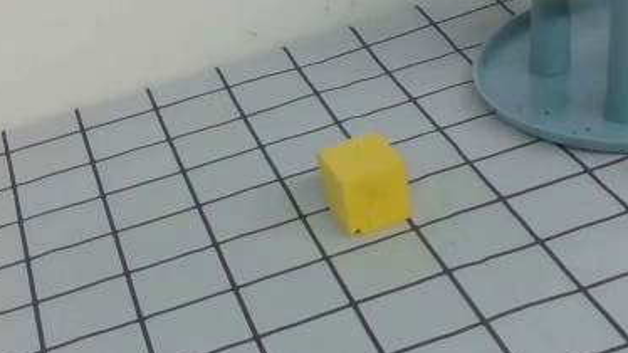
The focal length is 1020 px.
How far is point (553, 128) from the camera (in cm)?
58.4
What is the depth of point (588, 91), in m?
0.613
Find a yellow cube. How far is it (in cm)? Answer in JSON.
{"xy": [365, 173], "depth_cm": 52.1}
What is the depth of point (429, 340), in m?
0.468
